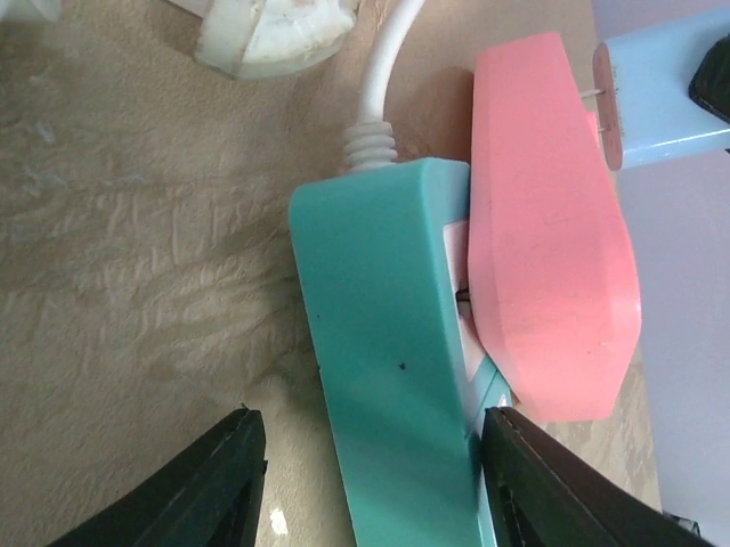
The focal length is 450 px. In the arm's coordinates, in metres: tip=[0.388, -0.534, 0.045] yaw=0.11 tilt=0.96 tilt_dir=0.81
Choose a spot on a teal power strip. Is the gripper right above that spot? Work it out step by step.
Teal power strip: at (406, 398)
Where the gripper would land: (372, 432)
Offset right in the picture ~ 0.000 m
Offset up in the picture ~ 0.008 m
Picture right, in the arm's axes = (cos(yaw), sin(yaw)) = (cos(0.11), sin(0.11)) = (0.994, 0.110)
Picture up, in the arm's axes = (-sin(yaw), cos(yaw)) = (-0.110, 0.994)
Move = offset right * picture right + offset up * picture up = 0.000 * (0.994, 0.110) + 0.008 * (-0.110, 0.994) = (-0.001, 0.008) m
Target = tip + move = (0.388, -0.534) + (-0.001, 0.008) = (0.387, -0.526) m
Distance to move = sqrt((-0.001)**2 + 0.008**2) = 0.008 m
Lined up (within 0.02 m)? 0.008 < 0.02, so yes
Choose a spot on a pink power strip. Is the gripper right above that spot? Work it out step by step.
Pink power strip: at (553, 284)
Where the gripper would land: (372, 432)
Offset right in the picture ~ 0.014 m
Offset up in the picture ~ 0.031 m
Picture right, in the arm's axes = (cos(yaw), sin(yaw)) = (cos(0.11), sin(0.11)) = (0.994, 0.110)
Picture up, in the arm's axes = (-sin(yaw), cos(yaw)) = (-0.110, 0.994)
Move = offset right * picture right + offset up * picture up = 0.014 * (0.994, 0.110) + 0.031 * (-0.110, 0.994) = (0.011, 0.032) m
Target = tip + move = (0.388, -0.534) + (0.011, 0.032) = (0.399, -0.502) m
Distance to move = sqrt(0.011**2 + 0.032**2) = 0.034 m
Lined up (within 0.02 m)? 0.034 >= 0.02, so no
